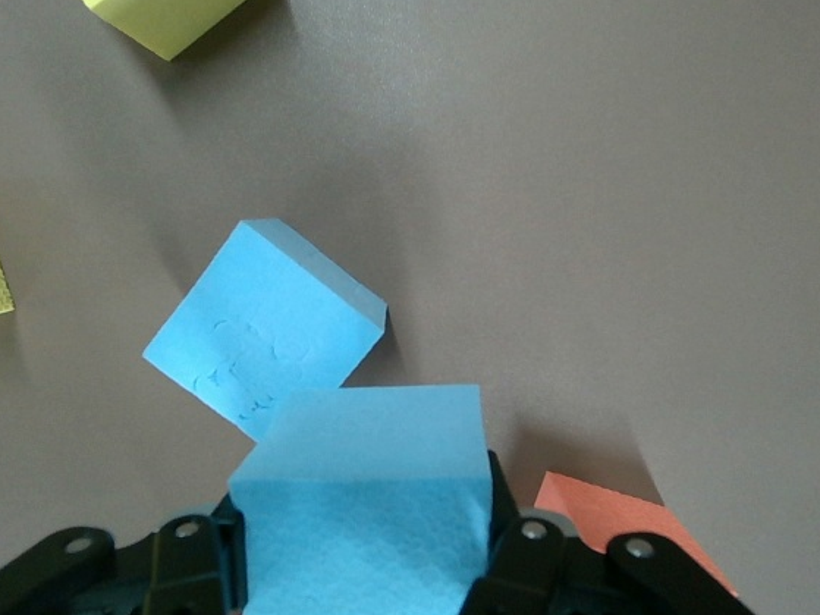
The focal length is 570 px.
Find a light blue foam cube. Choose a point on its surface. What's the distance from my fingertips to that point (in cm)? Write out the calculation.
Where the fingertips would meet: pixel (376, 498), depth: about 16.4 cm
Light blue foam cube: pixel (364, 507), depth: about 12.0 cm
Ahead = object depth - fingertip depth = 12.0 - 16.4 = -4.4 cm
Right of the fingertips: about 0.0 cm
Down from the fingertips: about -1.5 cm
Straight-line distance = sqrt(ahead^2 + right^2 + down^2) = sqrt((-4.4)^2 + 0.0^2 + (-1.5)^2) = 4.6 cm
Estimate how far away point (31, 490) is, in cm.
26.2
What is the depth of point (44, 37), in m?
0.239
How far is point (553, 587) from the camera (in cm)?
9.3
